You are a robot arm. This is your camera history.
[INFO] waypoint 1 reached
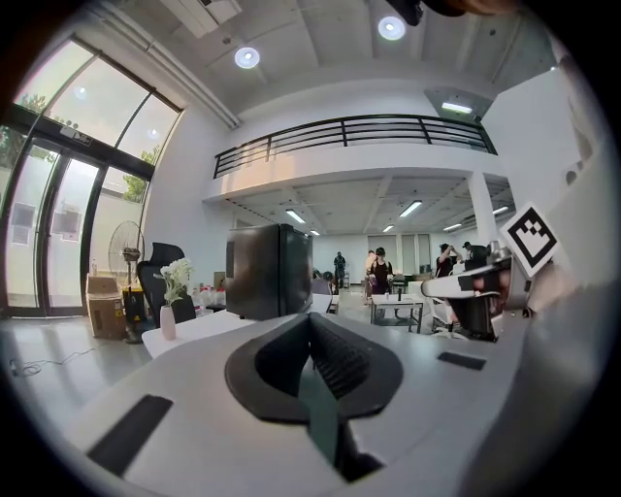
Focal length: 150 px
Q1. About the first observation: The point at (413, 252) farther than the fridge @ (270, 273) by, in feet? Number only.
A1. 15.6

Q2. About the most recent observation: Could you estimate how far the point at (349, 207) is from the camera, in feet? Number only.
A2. 13.6

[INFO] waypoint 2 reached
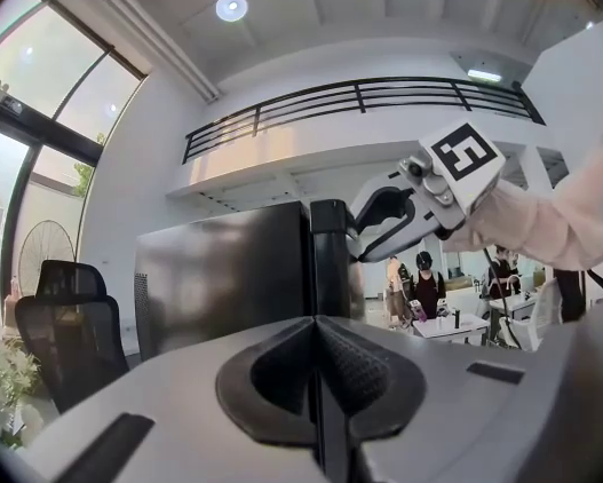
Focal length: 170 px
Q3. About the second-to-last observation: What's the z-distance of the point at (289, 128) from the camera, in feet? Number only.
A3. 8.4

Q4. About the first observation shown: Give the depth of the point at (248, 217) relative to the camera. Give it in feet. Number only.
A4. 14.8

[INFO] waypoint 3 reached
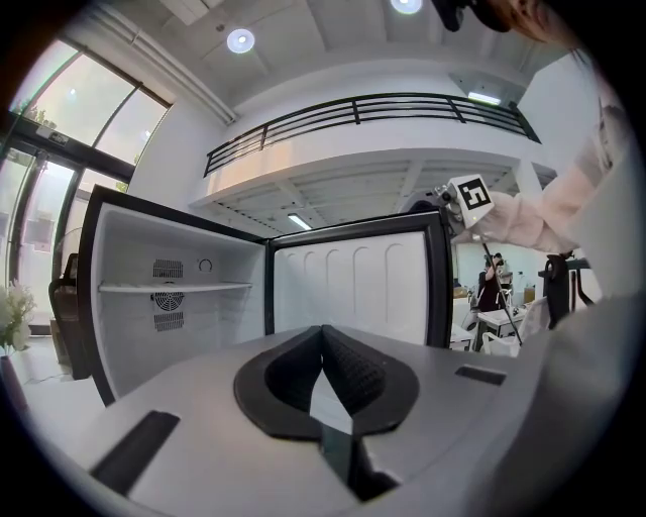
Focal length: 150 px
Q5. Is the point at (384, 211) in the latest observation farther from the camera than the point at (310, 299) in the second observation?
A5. Yep.

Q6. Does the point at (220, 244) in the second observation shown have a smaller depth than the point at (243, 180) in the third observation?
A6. Yep.

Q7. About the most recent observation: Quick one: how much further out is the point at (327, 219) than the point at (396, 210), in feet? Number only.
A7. 3.2

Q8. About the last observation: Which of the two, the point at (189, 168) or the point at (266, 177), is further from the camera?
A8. point at (189, 168)

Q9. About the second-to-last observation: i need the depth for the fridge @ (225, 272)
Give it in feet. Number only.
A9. 0.6

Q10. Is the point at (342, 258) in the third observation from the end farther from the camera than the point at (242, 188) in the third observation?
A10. Yep.

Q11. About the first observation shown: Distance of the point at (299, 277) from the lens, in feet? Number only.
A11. 2.6

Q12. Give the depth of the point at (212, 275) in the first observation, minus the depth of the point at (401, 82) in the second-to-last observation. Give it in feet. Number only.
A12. 4.9

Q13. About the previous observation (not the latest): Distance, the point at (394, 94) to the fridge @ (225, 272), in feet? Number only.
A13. 9.5

